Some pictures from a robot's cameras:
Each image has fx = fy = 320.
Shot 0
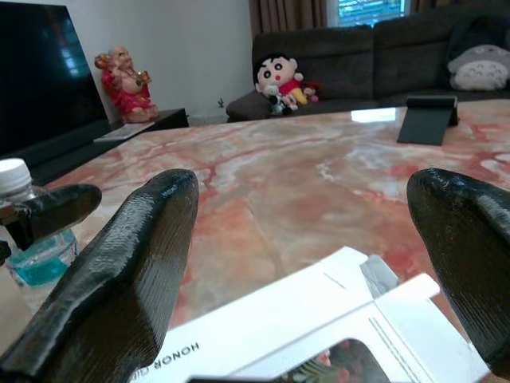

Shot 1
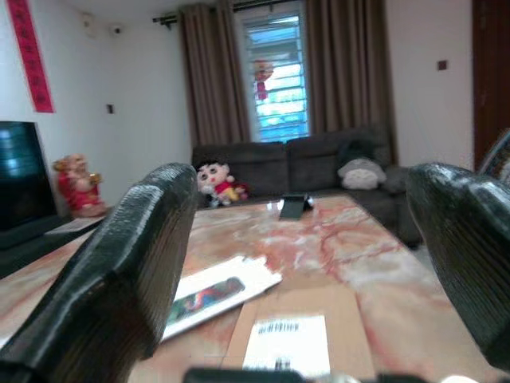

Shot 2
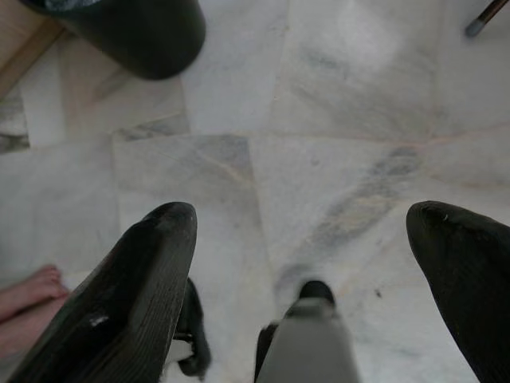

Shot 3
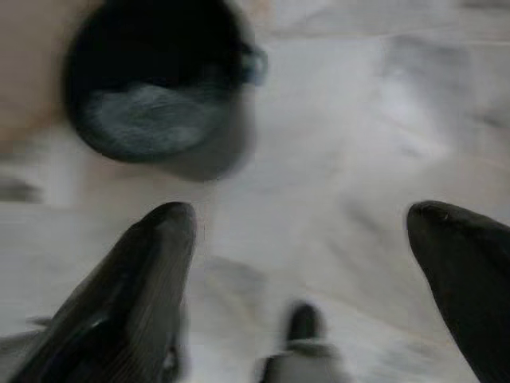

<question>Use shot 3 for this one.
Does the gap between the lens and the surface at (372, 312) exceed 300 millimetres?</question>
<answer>yep</answer>
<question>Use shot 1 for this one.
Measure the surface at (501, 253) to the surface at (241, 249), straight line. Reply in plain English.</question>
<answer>Approximately 674 millimetres.</answer>
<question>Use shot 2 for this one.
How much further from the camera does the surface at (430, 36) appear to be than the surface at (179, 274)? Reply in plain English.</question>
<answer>Something like 586 millimetres.</answer>
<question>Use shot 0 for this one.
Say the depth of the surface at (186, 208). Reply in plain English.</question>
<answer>Its depth is about 89 millimetres.</answer>
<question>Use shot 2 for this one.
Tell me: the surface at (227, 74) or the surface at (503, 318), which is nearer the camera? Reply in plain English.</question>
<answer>The surface at (503, 318).</answer>
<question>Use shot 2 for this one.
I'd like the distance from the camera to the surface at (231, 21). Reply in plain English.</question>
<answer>I'd say 760 millimetres.</answer>
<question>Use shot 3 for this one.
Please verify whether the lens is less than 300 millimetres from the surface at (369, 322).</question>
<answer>nope</answer>
